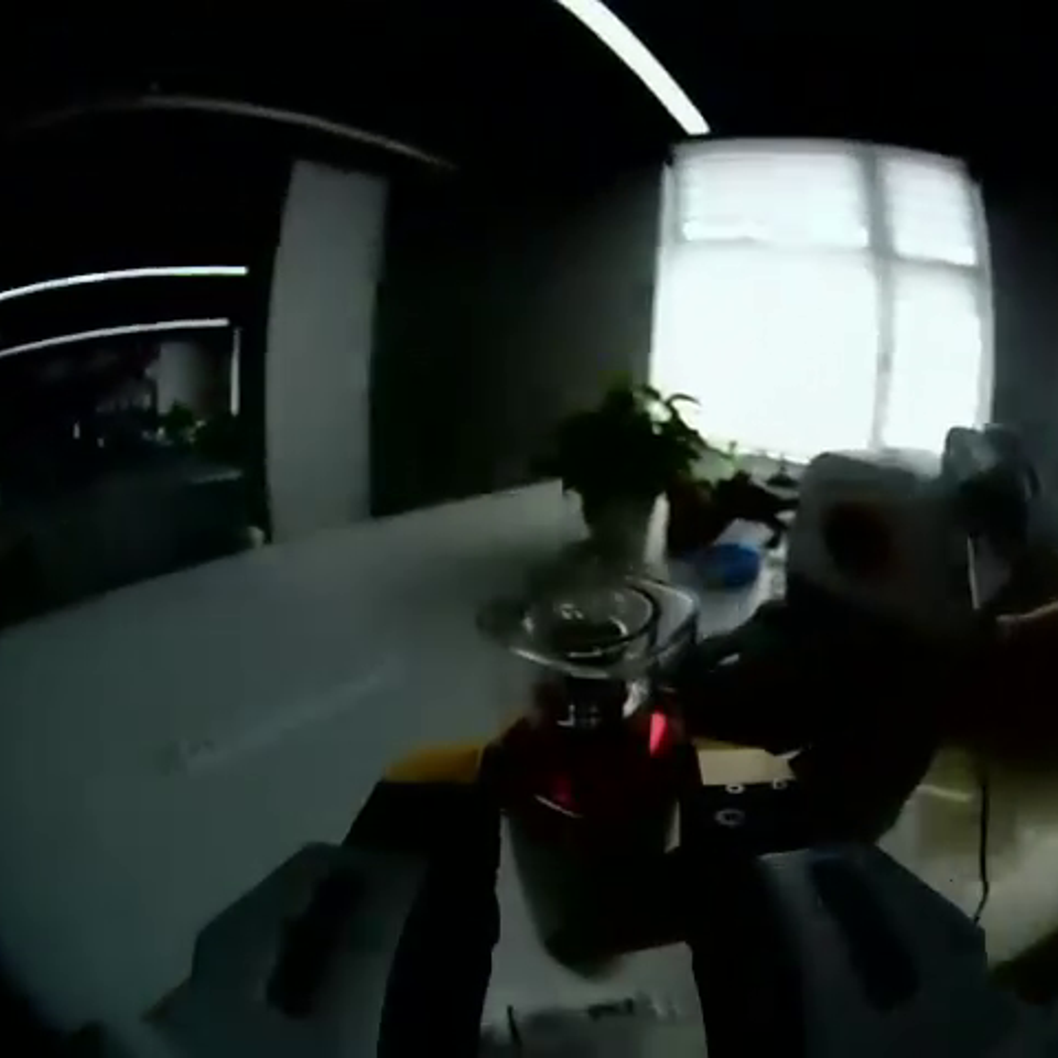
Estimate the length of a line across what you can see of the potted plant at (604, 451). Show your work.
Actual span ≈ 25.4 cm
Edge pixels: (560, 425), (667, 490)
Apparent span = √((667 - 560)² + (490 - 425)²) = 125 px
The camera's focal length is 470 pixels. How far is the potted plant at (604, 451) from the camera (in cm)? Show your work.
Distance = focal length × actual span / apparent span = 470 × 25.4 / 125 = 95.5 cm
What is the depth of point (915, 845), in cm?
25.6
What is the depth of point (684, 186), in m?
1.888
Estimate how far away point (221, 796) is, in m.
0.275
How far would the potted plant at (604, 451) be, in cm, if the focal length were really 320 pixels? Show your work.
Distance = focal length × actual span / apparent span = 320 × 25.4 / 125 = 65.0 cm
